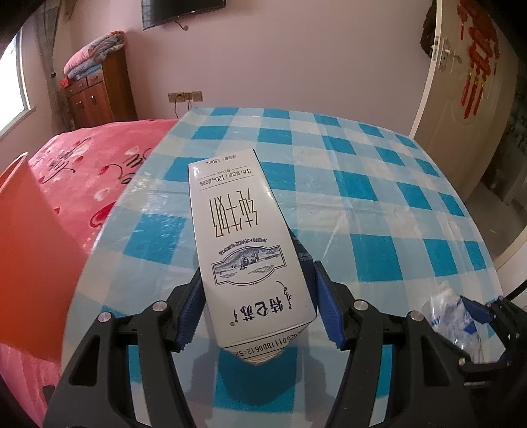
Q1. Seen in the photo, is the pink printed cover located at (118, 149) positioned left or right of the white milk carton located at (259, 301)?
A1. left

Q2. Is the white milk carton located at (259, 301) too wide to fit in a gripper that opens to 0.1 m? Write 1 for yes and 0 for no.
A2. 0

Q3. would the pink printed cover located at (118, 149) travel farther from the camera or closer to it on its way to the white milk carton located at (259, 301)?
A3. closer

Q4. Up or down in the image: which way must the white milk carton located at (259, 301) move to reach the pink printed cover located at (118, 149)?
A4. up

